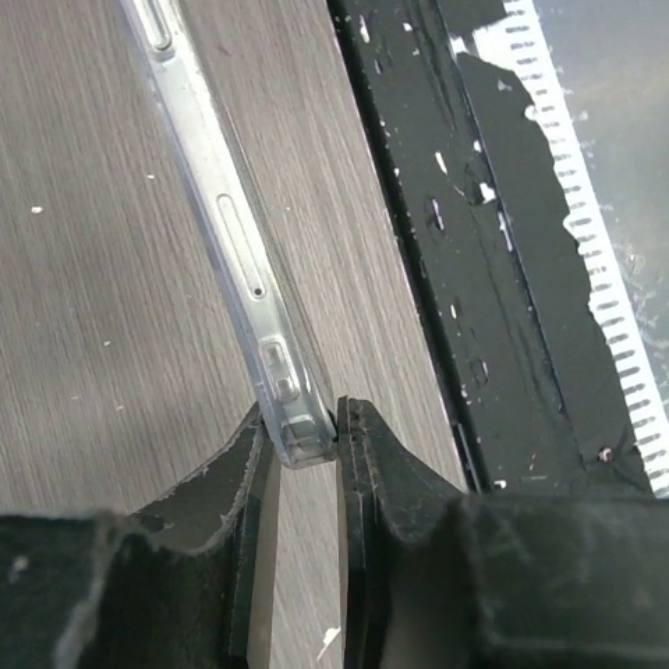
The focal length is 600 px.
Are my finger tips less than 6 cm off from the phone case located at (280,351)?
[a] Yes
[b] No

a

